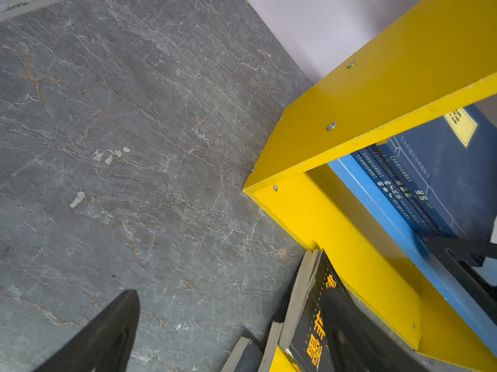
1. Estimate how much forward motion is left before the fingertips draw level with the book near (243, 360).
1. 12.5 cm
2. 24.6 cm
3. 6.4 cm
3
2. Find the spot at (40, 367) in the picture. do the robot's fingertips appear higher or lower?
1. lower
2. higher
2
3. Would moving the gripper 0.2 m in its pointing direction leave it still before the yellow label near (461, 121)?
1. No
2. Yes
1
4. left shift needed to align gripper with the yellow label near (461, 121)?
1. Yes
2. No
2
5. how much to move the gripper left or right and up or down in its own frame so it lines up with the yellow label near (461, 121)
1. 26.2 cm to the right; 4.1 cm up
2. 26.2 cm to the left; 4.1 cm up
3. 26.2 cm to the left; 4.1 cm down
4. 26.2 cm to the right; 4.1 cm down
1
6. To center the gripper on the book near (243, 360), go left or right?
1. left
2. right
2
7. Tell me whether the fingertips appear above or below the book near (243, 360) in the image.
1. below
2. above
2
